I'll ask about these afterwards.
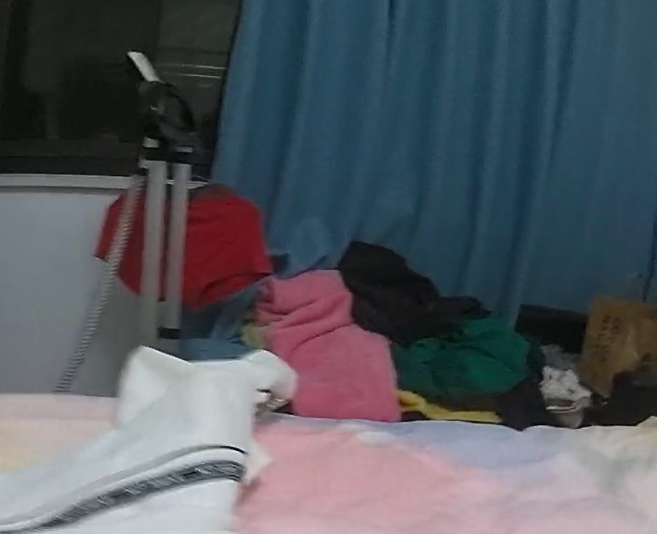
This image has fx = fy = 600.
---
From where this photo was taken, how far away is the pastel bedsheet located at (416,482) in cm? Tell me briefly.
The camera is 63 centimeters from the pastel bedsheet located at (416,482).
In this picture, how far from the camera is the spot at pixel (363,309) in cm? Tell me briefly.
151 centimeters from the camera.
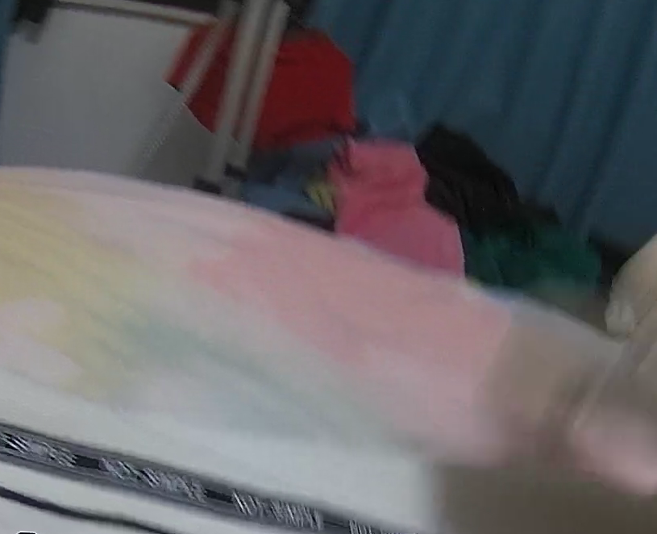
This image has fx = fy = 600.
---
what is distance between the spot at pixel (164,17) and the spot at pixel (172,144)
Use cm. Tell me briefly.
Around 37 centimeters, point to point.
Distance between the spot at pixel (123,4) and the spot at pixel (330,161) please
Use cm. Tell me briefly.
Around 74 centimeters, point to point.
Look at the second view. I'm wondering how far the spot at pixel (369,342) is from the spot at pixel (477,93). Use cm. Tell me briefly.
Approximately 130 centimeters.
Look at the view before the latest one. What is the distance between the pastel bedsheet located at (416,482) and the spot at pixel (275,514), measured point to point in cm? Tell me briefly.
Close to 17 centimeters.
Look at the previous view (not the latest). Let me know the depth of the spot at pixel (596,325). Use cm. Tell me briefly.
I'd estimate 158 centimeters.
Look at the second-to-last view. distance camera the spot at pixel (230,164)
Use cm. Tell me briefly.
Roughly 161 centimeters.
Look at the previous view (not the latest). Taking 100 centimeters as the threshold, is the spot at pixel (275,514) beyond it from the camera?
No
